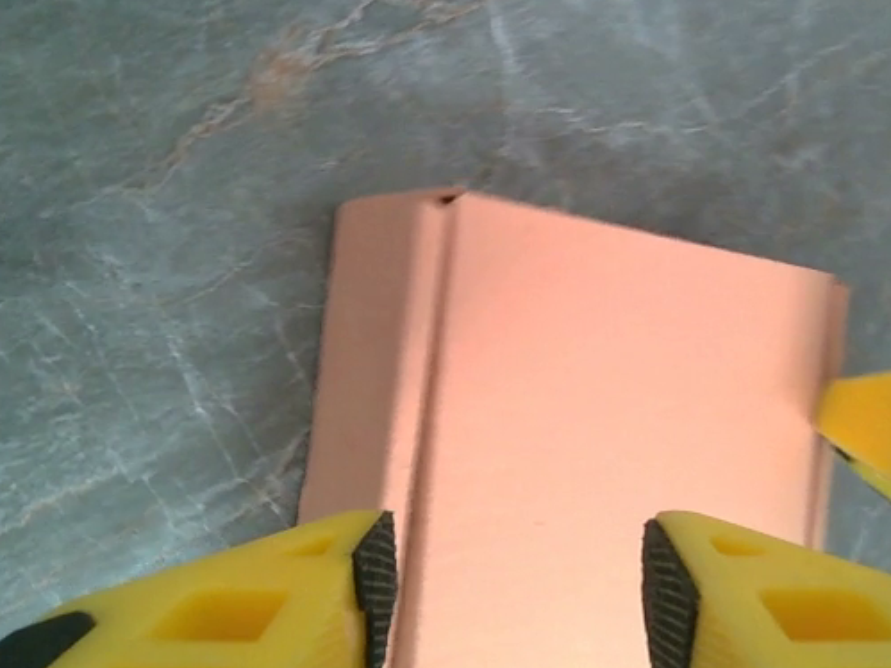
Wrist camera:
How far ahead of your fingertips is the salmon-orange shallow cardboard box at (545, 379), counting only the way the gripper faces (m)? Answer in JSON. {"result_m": 0.053}
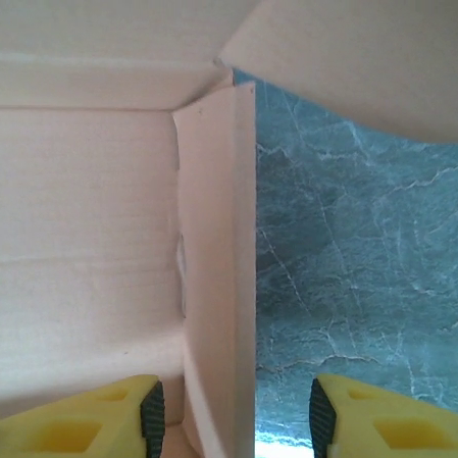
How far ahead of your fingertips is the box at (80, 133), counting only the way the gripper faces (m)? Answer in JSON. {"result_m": 0.050}
